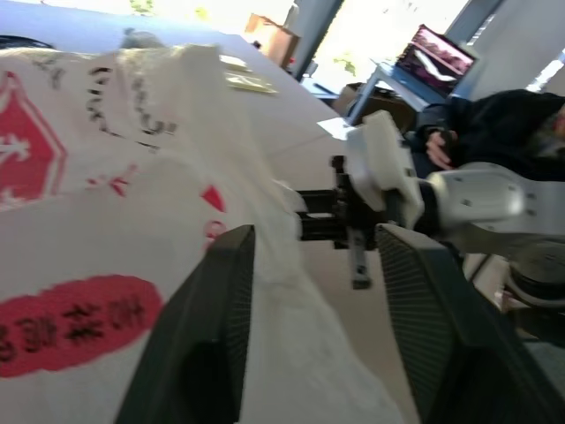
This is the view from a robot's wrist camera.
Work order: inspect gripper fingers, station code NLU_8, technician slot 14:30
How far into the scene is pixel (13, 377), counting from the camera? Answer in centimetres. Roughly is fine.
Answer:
18
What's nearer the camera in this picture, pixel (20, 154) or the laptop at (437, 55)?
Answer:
pixel (20, 154)
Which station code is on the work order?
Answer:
The station code is NLU_8.
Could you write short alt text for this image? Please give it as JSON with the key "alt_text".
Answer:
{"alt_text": "Wrist-camera view of a white bag with red print between dark gripper fingers, with a white robot arm at the right"}
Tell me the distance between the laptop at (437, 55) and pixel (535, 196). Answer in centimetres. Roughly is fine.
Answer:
149
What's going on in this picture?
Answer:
A gripper's dark fingers are close to a white plastic bag with red printing, while a white robot arm reaches over the table from the right, near a person in dark clothing.
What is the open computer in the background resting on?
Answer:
It is on a small table or stand at the upper right.
